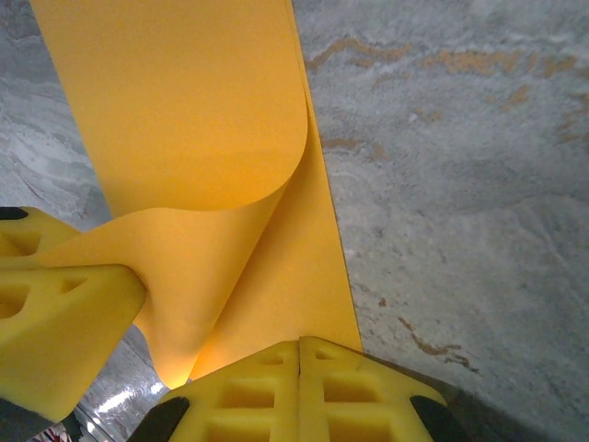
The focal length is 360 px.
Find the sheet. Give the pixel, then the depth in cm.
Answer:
(185,110), 9.3 cm

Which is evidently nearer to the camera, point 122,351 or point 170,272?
point 170,272

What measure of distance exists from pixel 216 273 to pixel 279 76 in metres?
0.046

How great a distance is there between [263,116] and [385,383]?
0.059 meters

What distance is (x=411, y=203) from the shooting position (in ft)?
0.207

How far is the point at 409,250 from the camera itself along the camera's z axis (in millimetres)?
66

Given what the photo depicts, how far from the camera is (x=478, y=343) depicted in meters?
0.064

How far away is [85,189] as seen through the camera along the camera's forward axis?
150mm

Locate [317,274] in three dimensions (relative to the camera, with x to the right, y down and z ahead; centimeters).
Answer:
(0.5, 1.2, 8.2)

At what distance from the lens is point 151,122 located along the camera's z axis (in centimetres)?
10.5

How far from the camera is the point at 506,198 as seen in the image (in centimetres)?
5.4

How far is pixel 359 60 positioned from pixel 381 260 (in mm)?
37

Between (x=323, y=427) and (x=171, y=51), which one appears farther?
(x=171, y=51)

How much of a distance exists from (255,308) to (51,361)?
50 mm

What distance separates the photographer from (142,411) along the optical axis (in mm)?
203

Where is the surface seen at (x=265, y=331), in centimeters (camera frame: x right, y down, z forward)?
(-0.8, 3.1, 10.1)

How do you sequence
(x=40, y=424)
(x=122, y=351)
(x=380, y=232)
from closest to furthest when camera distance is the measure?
(x=380, y=232) < (x=40, y=424) < (x=122, y=351)

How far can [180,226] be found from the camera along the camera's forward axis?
81 mm
